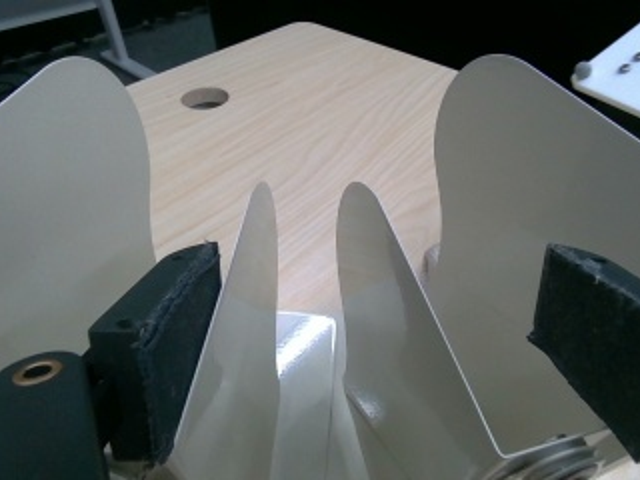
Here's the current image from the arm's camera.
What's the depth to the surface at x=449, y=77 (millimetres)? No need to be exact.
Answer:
Looks like 511 millimeters.
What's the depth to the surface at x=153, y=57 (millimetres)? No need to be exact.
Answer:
Looks like 2064 millimeters.
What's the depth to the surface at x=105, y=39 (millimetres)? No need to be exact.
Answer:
Looks like 2189 millimeters.
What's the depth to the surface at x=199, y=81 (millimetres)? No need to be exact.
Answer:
Looks like 498 millimeters.
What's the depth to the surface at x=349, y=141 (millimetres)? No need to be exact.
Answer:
Looks like 414 millimeters.
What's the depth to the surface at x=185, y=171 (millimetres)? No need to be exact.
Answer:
Looks like 379 millimeters.
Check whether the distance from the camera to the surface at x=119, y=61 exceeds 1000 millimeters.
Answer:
Yep
